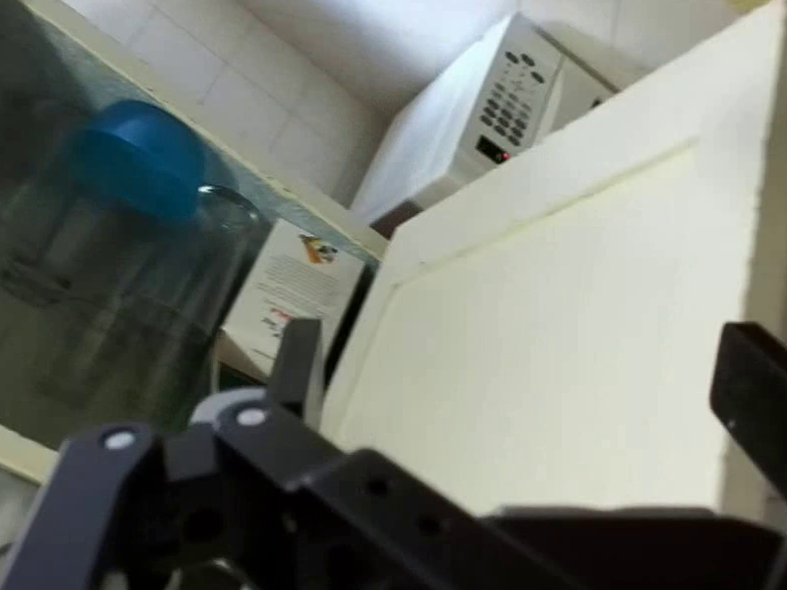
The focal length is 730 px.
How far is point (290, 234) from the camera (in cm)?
71.2
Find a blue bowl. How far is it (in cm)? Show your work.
Position in the image: (134, 154)
Opposite edges: (75, 135), (203, 176)
Size in the image = √((203 - 75)² + (176 - 135)²) = 134 px
Actual size ≈ 10.7 cm
Depth = focal length · actual size / size in the image = 730 · 10.7 / 134 = 58.3 cm
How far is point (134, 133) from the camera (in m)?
0.59
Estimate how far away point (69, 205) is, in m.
0.67
